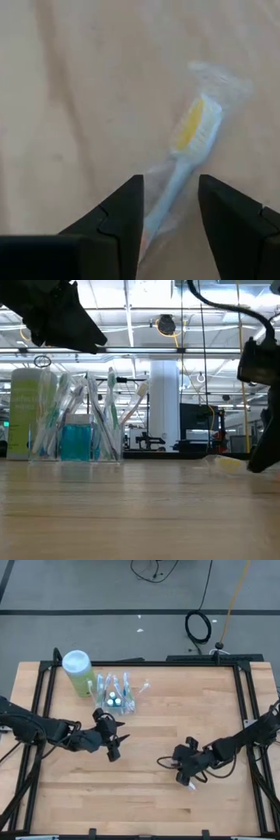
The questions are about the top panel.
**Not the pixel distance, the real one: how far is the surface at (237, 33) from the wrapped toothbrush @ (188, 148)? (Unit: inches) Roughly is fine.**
3

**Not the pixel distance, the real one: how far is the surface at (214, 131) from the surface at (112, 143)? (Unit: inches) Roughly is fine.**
2

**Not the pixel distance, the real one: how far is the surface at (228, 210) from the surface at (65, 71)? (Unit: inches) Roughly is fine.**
5

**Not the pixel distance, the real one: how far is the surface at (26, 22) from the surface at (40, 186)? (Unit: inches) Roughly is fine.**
4

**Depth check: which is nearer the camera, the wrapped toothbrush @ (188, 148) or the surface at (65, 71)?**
wrapped toothbrush @ (188, 148)

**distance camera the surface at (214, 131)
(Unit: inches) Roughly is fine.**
5

